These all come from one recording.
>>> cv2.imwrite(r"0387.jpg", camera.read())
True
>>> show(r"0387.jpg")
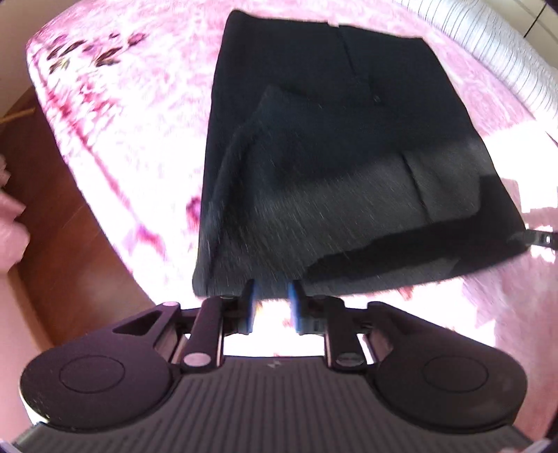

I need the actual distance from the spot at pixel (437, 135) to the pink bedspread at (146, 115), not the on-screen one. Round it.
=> about 38 cm
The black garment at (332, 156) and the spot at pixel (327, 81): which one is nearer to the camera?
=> the black garment at (332, 156)
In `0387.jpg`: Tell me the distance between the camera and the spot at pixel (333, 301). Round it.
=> about 10 cm
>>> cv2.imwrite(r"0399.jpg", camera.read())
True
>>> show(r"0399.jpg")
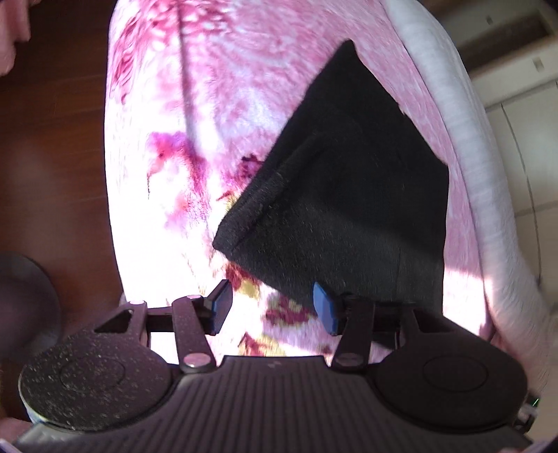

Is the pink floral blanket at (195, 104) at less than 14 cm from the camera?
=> no
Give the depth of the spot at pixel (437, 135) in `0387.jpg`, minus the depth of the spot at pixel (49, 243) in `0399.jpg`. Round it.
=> -18 cm
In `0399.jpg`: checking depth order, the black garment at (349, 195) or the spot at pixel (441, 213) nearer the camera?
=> the black garment at (349, 195)
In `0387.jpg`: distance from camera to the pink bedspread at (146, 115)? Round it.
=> about 27 cm
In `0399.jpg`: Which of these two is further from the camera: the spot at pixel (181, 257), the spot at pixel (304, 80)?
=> the spot at pixel (304, 80)
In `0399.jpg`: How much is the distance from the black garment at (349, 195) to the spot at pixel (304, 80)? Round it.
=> about 16 cm
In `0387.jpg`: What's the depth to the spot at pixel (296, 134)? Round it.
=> about 27 cm
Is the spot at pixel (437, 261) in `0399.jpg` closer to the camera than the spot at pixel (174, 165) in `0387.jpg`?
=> no
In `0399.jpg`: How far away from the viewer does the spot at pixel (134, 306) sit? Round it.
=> about 9 cm
